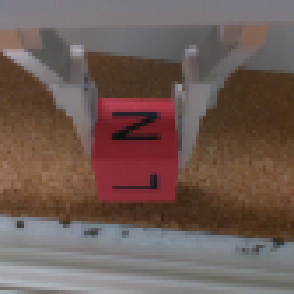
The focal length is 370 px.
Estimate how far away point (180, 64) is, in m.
0.427
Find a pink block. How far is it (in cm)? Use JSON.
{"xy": [138, 145], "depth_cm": 16.3}
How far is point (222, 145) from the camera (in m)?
0.263
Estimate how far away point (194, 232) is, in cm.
18.5
